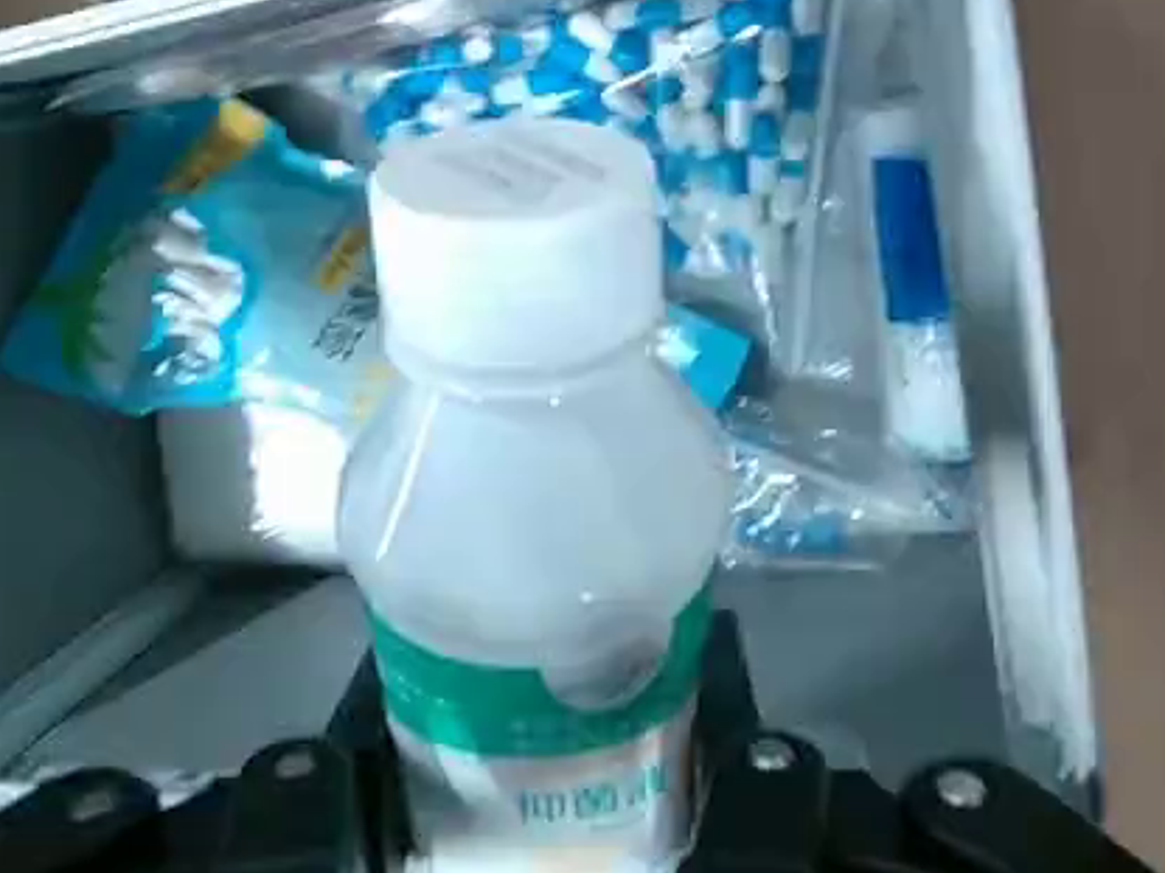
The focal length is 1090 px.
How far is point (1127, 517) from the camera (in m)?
0.271
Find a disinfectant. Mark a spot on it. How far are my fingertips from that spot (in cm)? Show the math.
Where the fingertips would meet: pixel (567, 657), depth ≈ 15.6 cm
Disinfectant: pixel (540, 475), depth ≈ 10.8 cm
Ahead = object depth - fingertip depth = 10.8 - 15.6 = -4.8 cm
Right of the fingertips ≈ 0.0 cm
Down from the fingertips ≈ -3.5 cm
Distance = sqrt(ahead^2 + right^2 + down^2) = sqrt((-4.8)^2 + 0.0^2 + (-3.5)^2) = 5.9 cm
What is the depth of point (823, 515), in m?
0.265
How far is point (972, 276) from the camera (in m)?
0.153
